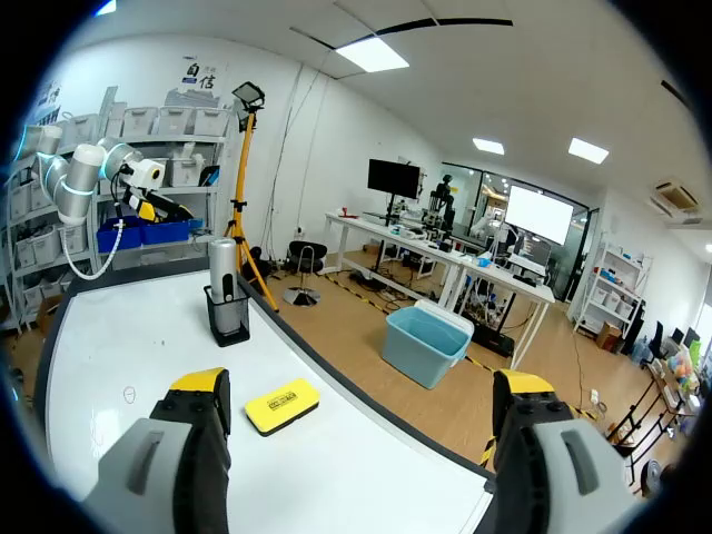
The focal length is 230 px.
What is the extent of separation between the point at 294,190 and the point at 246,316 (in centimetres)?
261.6

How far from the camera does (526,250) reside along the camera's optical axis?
1688mm

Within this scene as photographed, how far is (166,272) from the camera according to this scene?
553 millimetres

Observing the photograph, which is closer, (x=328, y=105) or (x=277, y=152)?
(x=277, y=152)

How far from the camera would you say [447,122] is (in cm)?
329.1

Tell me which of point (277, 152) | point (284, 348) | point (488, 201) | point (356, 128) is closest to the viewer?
point (284, 348)

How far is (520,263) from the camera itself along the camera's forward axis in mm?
1577

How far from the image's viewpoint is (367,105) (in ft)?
9.749

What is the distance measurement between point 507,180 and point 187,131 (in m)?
5.923

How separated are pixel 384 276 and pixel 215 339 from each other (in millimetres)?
2640

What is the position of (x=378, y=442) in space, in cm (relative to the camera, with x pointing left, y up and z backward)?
(-2.4, -24.0, -26.8)

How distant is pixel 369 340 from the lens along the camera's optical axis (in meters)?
1.784

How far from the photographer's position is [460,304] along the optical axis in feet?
8.260

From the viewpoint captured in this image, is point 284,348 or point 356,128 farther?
point 356,128

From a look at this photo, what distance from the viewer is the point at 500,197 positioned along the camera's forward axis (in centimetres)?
469.5

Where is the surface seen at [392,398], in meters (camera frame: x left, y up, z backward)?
(-0.182, -0.758, -1.253)

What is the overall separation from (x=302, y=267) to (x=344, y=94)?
257.1cm

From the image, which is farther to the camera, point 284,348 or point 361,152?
point 361,152

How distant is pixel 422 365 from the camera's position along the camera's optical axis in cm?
135.7

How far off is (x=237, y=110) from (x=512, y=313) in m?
4.031

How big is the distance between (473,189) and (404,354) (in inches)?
196.64

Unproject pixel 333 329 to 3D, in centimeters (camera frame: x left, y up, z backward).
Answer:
(22.8, -45.8, -182.4)

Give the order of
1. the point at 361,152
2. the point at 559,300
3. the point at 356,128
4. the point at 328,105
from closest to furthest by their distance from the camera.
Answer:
1. the point at 328,105
2. the point at 356,128
3. the point at 361,152
4. the point at 559,300
